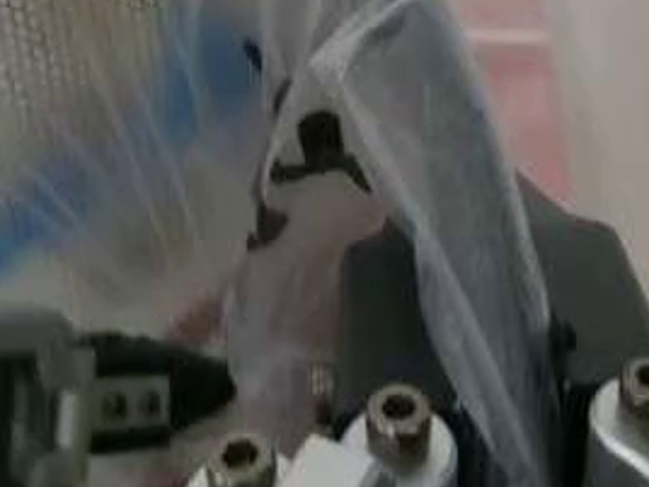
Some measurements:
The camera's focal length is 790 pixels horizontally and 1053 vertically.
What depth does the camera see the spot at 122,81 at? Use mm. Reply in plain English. The estimated depth of the spot at 122,81 from the camera is 190 mm.
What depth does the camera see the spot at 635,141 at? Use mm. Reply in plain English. The estimated depth of the spot at 635,141 from the camera is 372 mm.
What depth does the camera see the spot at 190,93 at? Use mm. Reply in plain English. The estimated depth of the spot at 190,93 from the camera is 186 mm.
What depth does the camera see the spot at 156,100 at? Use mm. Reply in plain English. The estimated depth of the spot at 156,100 from the camera is 190 mm.
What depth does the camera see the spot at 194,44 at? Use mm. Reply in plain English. The estimated depth of the spot at 194,44 from the camera is 175 mm.
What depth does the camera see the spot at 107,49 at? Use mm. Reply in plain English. The estimated depth of the spot at 107,49 from the camera is 185 mm.
